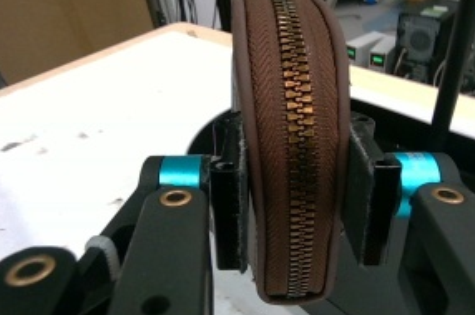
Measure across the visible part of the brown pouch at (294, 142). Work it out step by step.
True size ~ 2.7 cm
Edge pixels: (248, 147), (348, 137)
Size in the image = sqrt((348 - 248)**2 + (147 - 137)**2) = 100 px
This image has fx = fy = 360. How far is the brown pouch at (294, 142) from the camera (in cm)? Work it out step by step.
Depth = focal length * true size / size in the image = 360 * 2.7 / 100 = 9.7 cm
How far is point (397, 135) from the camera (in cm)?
27.3
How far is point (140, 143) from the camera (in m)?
0.331
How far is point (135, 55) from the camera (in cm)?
51.1
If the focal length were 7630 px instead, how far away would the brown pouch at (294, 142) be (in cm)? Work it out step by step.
Depth = focal length * true size / size in the image = 7630 * 2.7 / 100 = 206.0 cm
